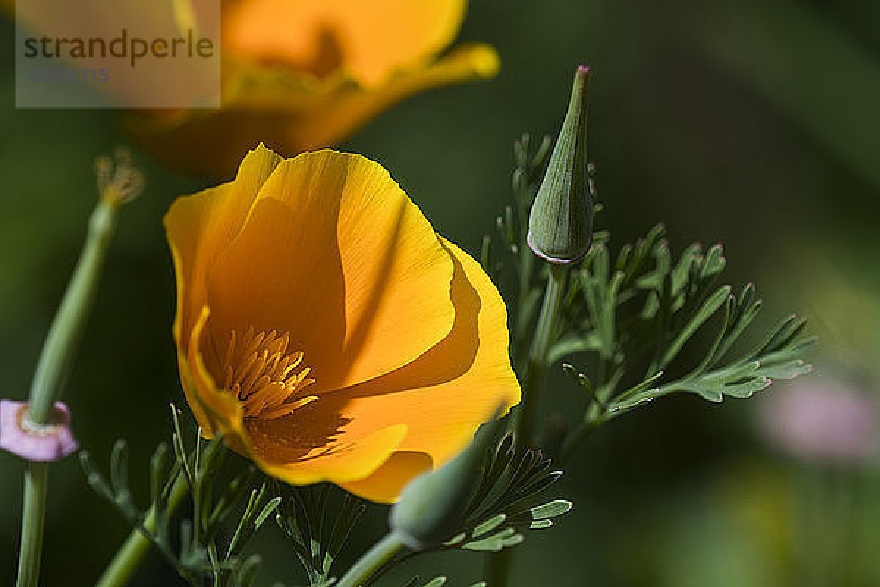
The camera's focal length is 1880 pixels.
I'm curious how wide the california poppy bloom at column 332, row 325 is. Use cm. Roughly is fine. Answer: 5 cm
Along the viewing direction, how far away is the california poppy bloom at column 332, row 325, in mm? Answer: 282 mm
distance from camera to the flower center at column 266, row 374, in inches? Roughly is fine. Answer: 11 in
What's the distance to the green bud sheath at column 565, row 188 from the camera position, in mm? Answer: 260 mm
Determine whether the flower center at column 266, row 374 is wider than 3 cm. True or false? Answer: False
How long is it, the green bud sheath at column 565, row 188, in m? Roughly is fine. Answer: 0.03 m
